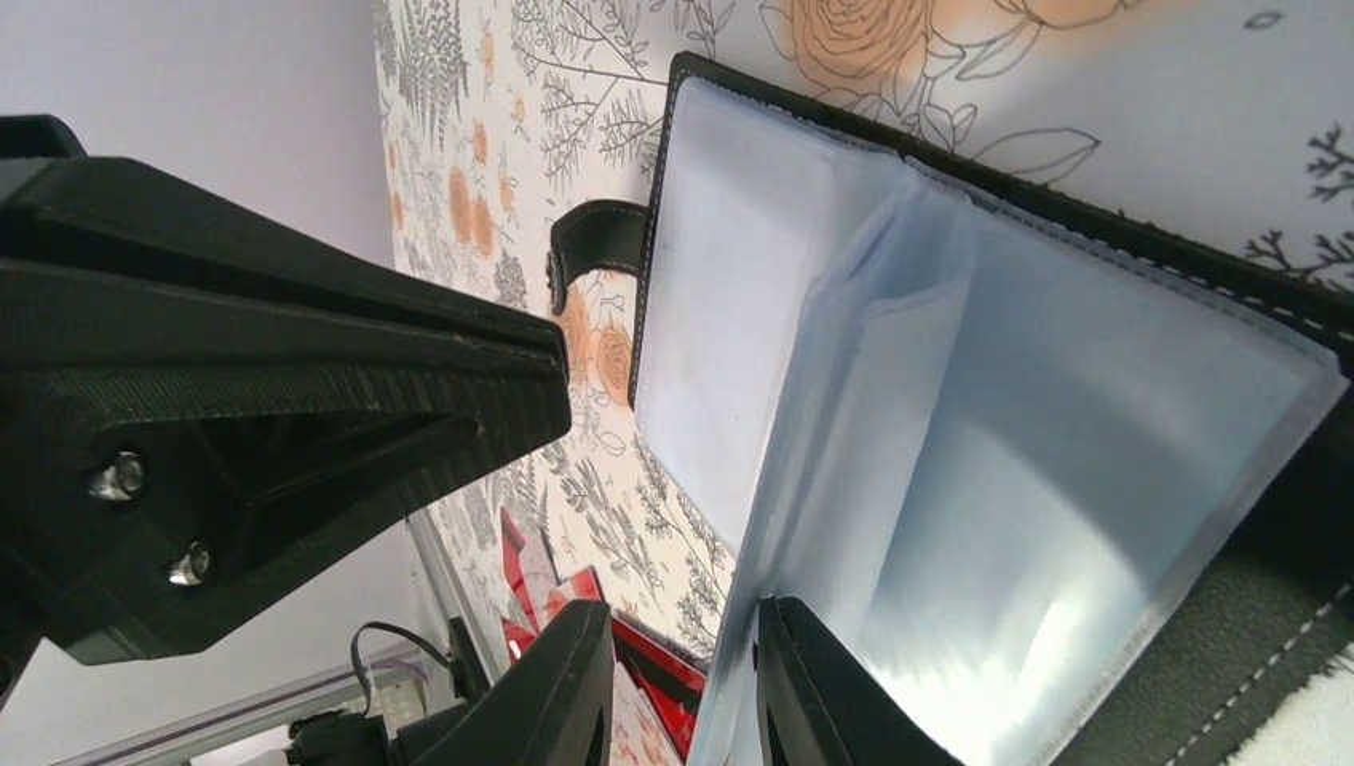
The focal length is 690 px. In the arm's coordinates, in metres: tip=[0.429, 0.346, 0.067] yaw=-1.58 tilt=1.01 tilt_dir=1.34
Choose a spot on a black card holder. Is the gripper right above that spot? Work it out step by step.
Black card holder: at (1257, 631)
Going straight down, the gripper lands at: (845, 576)
Error right in the picture: about 0.045 m
Error up in the picture: about 0.005 m, ignoring height (the point only appears below the landing spot because of the viewpoint)
Picture right, in the arm's axes = (cos(yaw), sin(yaw)) = (cos(-1.58), sin(-1.58)) = (-0.009, -1.000)
Picture up, in the arm's axes = (-sin(yaw), cos(yaw)) = (1.000, -0.009)
Move = error right * picture right + error up * picture up = 0.045 * (-0.009, -1.000) + 0.005 * (1.000, -0.009) = (0.005, -0.045) m
Target = tip + move = (0.429, 0.346) + (0.005, -0.045) = (0.434, 0.301) m
Length of the move = sqrt(0.005^2 + (-0.045)^2) = 0.045 m
Lined up (within 0.02 m)? 0.045 >= 0.02, so no
